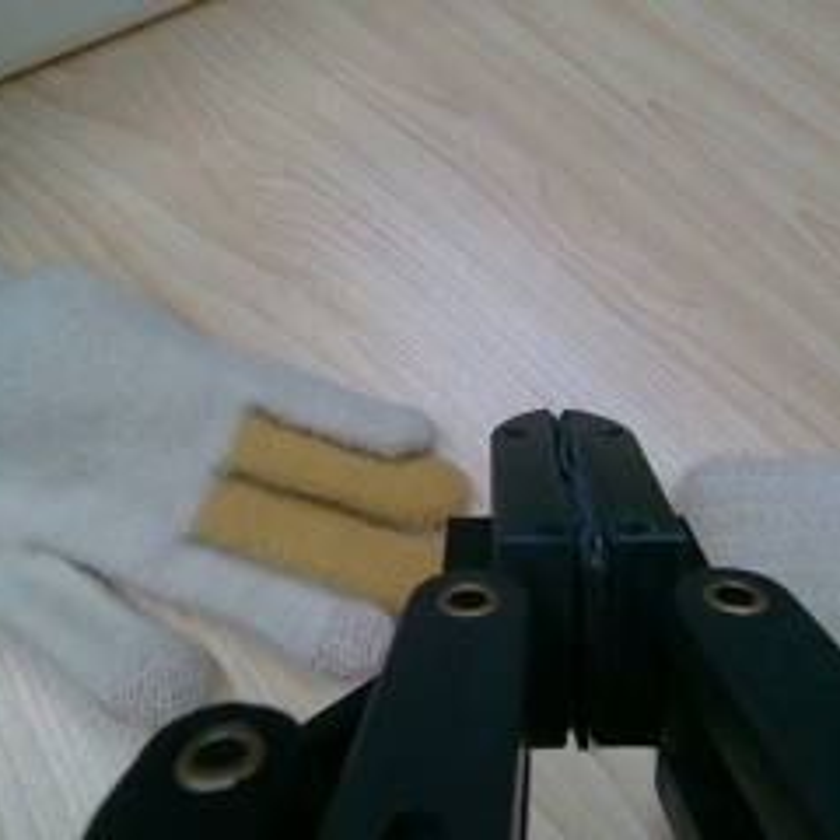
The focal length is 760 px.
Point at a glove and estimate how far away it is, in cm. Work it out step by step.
Location: (64, 449)
Opposite edges: (24, 639), (160, 316)
Apparent size = sqrt((160 - 24)^2 + (639 - 316)^2) = 350 px
Actual size: about 9.2 cm
Distance = focal length * actual size / apparent size = 760 * 9.2 / 350 = 20.0 cm
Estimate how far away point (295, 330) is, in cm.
23.9
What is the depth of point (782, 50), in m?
0.318
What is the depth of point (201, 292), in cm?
24.5
